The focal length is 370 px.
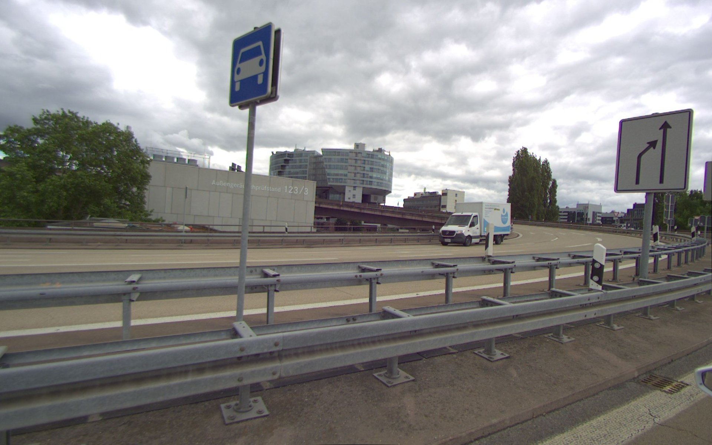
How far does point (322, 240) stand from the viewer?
73.7 feet

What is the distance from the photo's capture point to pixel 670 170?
24.7 ft

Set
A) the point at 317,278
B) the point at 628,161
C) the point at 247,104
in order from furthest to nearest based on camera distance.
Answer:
1. the point at 628,161
2. the point at 317,278
3. the point at 247,104

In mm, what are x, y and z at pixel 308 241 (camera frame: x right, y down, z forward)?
(-3014, 947, 22038)

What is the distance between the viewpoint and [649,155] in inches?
308

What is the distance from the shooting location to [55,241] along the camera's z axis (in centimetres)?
1657

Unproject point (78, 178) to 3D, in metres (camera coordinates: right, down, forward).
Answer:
(-30.80, -4.86, 40.07)

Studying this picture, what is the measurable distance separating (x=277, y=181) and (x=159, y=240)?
177ft

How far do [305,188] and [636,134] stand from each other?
226 feet

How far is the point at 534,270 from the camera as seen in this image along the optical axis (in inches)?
384

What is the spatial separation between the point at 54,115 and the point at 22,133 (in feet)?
12.0

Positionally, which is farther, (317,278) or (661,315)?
(661,315)

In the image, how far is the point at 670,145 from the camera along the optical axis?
24.8 ft

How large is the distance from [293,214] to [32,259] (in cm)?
6362

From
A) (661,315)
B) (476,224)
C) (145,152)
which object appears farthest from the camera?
(145,152)

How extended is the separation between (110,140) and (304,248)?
3763cm

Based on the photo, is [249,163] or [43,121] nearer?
[249,163]

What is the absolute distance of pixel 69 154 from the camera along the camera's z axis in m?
48.4

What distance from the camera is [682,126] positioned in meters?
7.46

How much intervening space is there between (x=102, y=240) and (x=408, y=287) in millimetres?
17246

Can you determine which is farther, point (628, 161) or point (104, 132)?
point (104, 132)

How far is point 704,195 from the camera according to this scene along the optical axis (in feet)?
48.4

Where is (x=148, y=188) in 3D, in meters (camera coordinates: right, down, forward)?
(-35.65, -6.03, 61.98)
